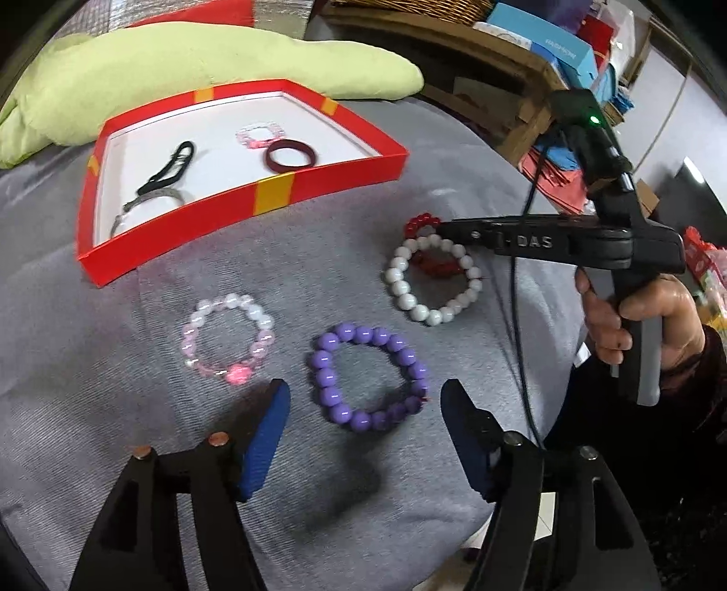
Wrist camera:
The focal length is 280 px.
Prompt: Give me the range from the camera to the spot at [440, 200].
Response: roughly 9.7 inches

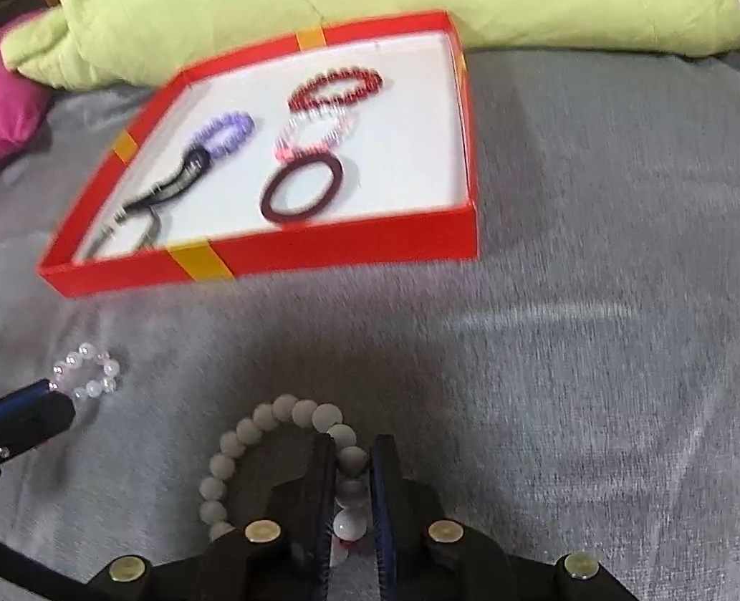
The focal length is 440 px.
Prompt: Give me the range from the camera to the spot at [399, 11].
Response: roughly 12.9 inches

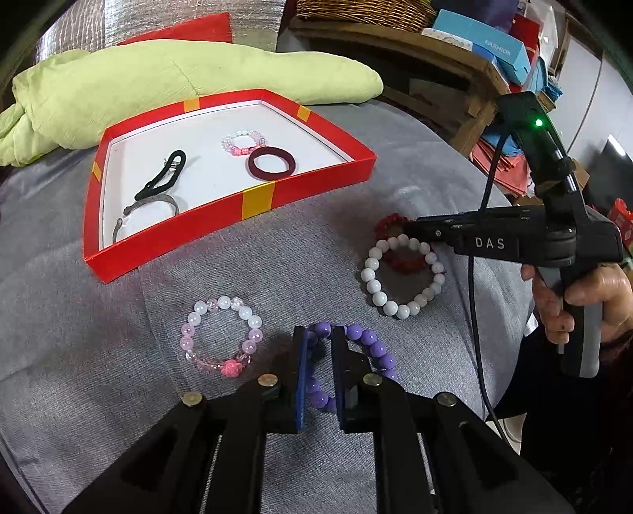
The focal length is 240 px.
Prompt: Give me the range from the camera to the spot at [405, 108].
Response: roughly 27.4 inches

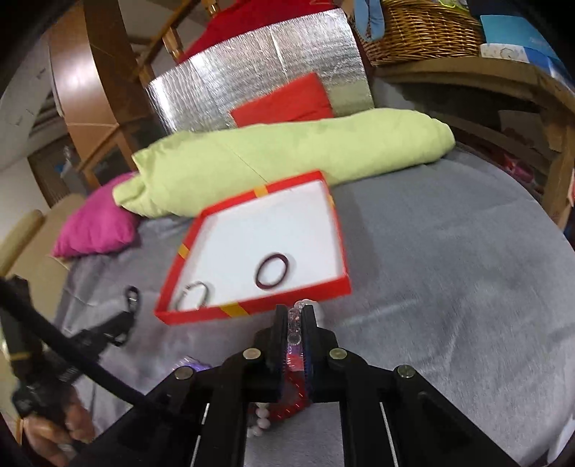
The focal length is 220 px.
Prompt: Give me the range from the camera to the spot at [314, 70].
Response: roughly 27.6 inches

